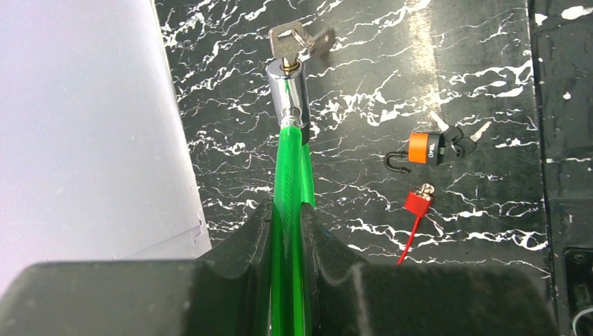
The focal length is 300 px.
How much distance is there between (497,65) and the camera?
1.247 feet

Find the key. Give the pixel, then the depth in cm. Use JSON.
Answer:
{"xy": [290, 39], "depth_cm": 15.5}

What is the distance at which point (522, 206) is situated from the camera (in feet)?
1.299

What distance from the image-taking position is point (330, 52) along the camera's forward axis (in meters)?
0.504

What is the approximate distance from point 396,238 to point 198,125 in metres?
0.515

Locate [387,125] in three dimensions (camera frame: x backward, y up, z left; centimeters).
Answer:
(-47.6, 7.1, -15.1)

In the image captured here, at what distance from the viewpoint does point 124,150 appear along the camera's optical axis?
26.69 inches

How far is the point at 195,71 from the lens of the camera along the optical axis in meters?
0.702

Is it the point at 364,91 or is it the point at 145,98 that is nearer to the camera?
the point at 364,91

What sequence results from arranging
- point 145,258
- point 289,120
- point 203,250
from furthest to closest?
point 203,250 > point 145,258 > point 289,120

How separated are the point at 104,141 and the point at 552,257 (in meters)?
0.806

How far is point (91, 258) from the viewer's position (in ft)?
1.992

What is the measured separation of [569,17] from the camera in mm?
336

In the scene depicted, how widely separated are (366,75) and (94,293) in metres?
0.497

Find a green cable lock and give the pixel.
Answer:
(290,189)

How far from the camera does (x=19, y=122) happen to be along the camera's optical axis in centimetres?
53.6

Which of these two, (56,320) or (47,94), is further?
(47,94)

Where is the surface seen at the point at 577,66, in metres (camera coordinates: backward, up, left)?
(-0.340, 0.118, -0.326)

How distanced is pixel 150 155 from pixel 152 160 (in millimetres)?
13
